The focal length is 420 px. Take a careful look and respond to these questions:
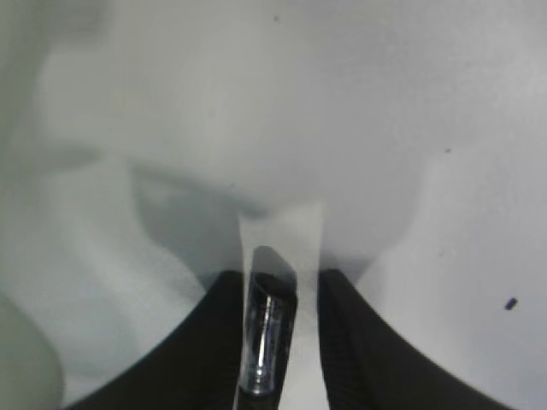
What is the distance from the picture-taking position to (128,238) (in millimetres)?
113

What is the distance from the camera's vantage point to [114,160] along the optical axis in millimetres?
105

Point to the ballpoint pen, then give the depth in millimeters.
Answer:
(264, 342), 110 millimeters

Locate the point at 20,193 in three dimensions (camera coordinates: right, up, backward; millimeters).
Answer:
(-65, -1, -108)

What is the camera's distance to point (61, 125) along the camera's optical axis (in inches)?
3.99

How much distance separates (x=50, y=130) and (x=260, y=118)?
5.0cm

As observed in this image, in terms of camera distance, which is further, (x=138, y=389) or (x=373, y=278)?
(x=373, y=278)

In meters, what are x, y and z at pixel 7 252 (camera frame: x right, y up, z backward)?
(-0.072, -0.017, -0.114)

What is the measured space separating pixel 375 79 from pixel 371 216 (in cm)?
3.5

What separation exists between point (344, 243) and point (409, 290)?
0.080 ft

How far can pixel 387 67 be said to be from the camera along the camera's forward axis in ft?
0.32

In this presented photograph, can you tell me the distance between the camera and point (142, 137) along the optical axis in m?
0.10

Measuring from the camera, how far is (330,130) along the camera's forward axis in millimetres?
102

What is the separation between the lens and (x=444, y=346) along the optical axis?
12.6 cm

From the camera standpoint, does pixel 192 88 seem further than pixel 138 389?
Yes

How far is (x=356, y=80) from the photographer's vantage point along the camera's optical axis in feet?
0.32

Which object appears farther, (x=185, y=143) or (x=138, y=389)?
(x=185, y=143)

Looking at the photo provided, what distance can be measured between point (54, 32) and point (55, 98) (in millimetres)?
15
